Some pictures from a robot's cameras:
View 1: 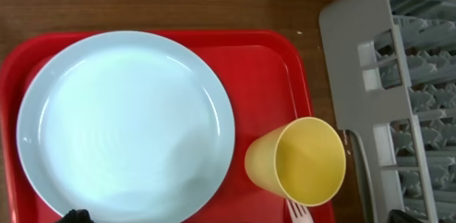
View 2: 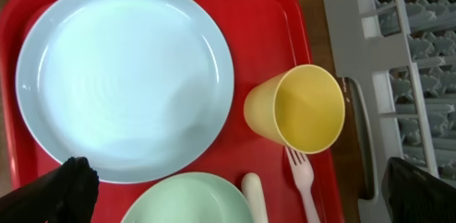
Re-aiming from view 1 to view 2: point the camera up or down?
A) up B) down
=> B
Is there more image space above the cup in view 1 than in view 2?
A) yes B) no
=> A
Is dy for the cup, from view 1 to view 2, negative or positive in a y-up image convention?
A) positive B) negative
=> A
